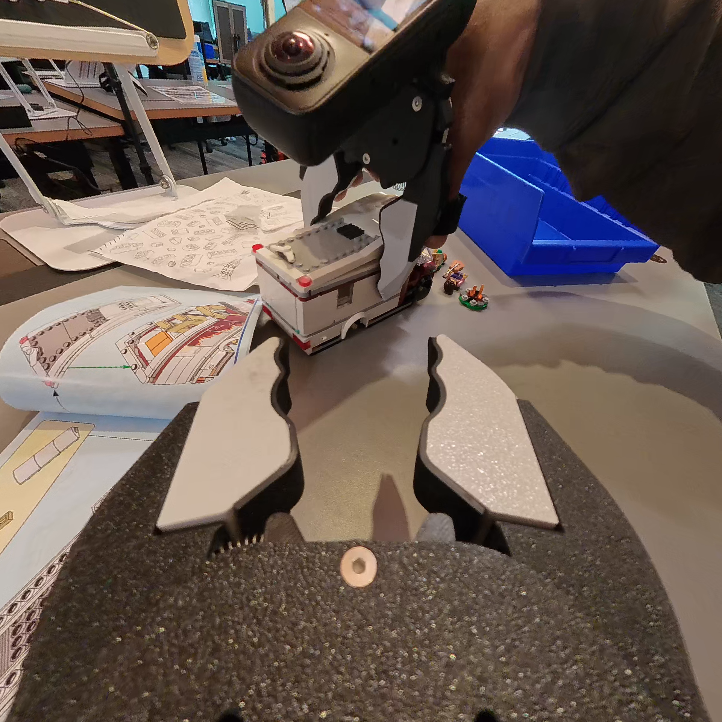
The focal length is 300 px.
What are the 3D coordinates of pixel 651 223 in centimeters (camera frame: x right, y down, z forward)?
(21.0, -9.9, 21.9)

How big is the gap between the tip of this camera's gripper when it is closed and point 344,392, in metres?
0.097

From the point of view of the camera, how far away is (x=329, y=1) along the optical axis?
0.116 meters

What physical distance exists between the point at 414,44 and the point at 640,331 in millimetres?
379

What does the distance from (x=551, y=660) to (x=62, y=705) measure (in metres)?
0.064

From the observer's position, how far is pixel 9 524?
0.147 m

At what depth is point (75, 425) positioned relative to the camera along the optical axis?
0.185 m

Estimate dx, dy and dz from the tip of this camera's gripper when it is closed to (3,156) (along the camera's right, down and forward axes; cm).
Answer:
(-123.1, -69.6, 90.0)

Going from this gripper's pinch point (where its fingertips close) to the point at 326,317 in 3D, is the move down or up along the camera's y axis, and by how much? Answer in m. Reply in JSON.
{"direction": "up", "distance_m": 0.025}

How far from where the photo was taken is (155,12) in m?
0.339

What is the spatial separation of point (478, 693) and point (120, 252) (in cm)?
41.3

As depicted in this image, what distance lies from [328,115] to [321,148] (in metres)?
0.011

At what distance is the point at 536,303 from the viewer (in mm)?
357

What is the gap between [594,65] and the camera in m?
0.161

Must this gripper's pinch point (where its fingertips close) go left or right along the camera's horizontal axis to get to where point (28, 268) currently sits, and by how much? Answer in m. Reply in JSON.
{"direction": "left", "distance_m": 0.319}

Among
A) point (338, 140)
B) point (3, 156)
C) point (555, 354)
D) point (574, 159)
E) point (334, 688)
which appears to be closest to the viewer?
point (334, 688)

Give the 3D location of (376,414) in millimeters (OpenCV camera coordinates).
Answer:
(11, 40, 223)

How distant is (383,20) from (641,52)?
0.139 meters

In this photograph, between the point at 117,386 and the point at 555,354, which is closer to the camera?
the point at 117,386

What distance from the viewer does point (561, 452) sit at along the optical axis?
0.243 feet

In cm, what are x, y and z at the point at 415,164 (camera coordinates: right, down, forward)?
(3.1, -11.0, 17.0)

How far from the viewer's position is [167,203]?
405 mm

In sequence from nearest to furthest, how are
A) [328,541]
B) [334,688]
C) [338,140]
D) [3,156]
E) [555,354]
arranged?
1. [334,688]
2. [338,140]
3. [328,541]
4. [555,354]
5. [3,156]

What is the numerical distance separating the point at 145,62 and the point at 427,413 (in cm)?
50.1

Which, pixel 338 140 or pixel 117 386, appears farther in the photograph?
pixel 117 386

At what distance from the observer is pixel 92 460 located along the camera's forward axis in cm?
17.2

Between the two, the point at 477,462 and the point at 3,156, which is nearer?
the point at 477,462
